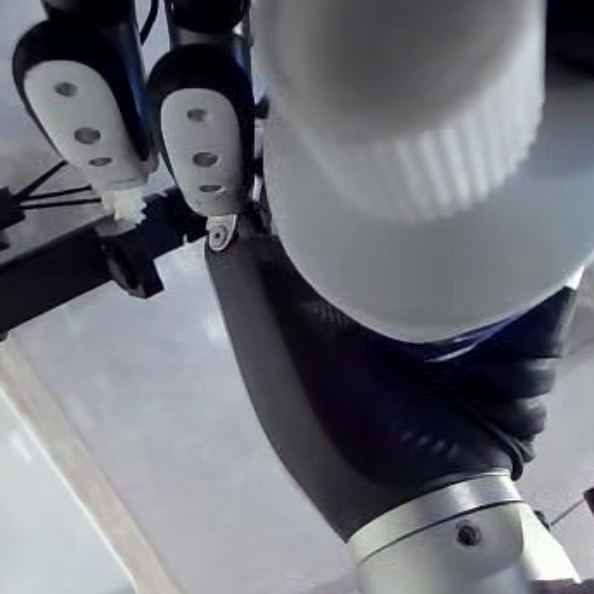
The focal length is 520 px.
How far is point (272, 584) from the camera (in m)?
0.491
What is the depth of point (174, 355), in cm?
43.2
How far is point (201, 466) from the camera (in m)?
0.457
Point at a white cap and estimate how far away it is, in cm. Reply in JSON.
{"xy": [400, 14], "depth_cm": 5.0}
